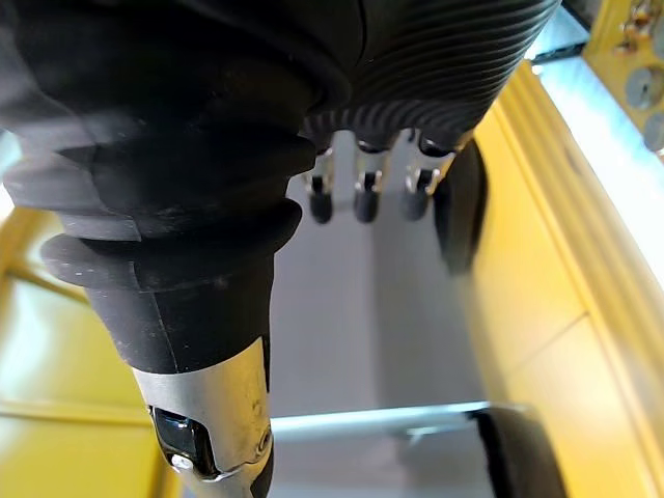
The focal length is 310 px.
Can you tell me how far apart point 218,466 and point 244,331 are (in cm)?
4.2

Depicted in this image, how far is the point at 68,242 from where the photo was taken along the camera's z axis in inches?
2.15

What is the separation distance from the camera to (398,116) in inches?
4.04

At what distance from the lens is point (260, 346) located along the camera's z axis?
0.08m

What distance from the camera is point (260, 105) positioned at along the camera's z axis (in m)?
0.05

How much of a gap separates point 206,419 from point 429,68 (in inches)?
4.14

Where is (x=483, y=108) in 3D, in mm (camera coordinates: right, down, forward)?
(54, -51, 106)

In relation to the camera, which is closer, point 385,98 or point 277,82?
point 277,82

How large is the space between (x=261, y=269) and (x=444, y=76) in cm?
7.2

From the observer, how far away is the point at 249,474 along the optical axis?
9.0 centimetres

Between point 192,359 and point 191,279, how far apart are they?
2.4cm

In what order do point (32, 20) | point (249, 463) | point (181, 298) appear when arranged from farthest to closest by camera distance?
point (249, 463), point (181, 298), point (32, 20)

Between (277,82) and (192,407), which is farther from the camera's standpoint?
(192,407)

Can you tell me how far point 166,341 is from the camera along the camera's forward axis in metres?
0.07

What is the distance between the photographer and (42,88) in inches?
1.47

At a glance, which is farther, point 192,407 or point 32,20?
point 192,407

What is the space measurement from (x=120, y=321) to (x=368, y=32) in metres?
0.07

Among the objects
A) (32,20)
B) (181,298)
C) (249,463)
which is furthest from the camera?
(249,463)

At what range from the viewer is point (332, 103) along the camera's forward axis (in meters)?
0.07

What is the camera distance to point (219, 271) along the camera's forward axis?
58 mm

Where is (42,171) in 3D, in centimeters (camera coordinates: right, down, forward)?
(-4.3, -1.3, 4.7)

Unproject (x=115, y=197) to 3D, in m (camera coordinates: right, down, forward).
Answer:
(-0.031, -0.009, 0.046)
